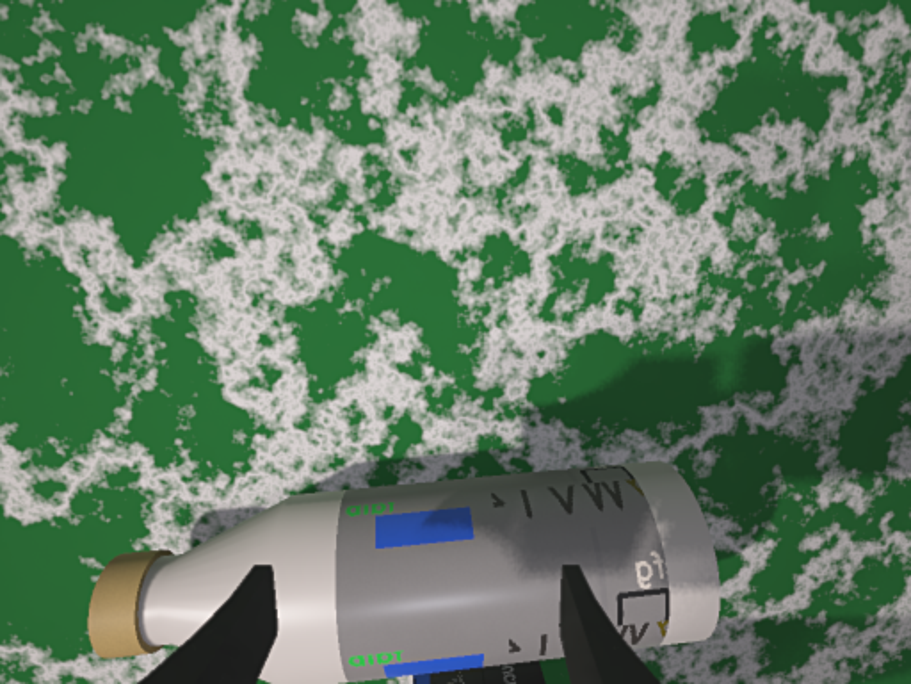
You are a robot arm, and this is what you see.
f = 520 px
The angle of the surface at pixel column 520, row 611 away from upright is 81 deg.
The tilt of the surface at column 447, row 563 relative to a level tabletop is 39 deg.
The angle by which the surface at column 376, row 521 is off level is 69 deg.
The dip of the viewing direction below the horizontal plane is 77 deg.
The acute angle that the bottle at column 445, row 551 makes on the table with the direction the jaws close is 3 deg.
